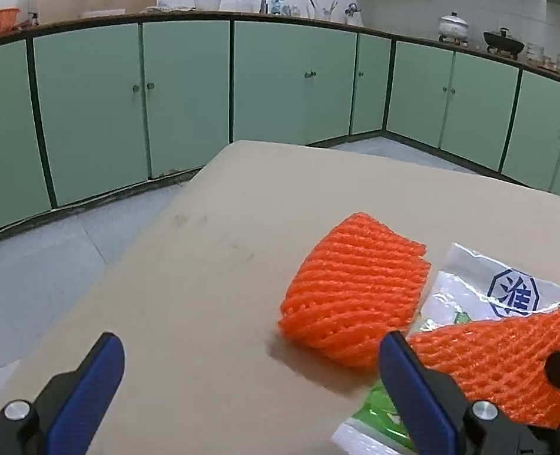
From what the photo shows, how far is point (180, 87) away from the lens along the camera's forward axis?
142.1 centimetres

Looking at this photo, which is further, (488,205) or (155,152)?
(155,152)

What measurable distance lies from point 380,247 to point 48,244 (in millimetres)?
1301

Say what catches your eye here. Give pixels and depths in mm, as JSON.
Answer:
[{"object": "cabinets", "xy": [184, 92], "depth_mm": 1450}, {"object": "white wrapper", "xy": [507, 292], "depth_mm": 202}, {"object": "worktop", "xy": [202, 447], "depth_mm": 146}]

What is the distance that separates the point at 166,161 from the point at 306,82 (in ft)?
2.932

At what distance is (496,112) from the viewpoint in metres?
1.898

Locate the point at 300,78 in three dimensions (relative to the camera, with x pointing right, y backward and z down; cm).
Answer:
(11.7, -183.9, -80.6)

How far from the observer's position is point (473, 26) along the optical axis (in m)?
2.198

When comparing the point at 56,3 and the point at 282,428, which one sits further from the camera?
the point at 56,3

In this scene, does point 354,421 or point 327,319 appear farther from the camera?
point 327,319

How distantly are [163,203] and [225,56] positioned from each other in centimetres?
72.2

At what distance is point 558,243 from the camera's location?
329 millimetres

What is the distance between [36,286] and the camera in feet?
3.104

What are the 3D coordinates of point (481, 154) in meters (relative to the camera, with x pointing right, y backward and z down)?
(1.325, -2.071, -0.487)

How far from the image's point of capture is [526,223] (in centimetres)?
36.3

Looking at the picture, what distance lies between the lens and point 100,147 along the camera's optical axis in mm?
1296

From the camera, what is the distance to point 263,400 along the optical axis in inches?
6.78

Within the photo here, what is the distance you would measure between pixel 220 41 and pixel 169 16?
274mm
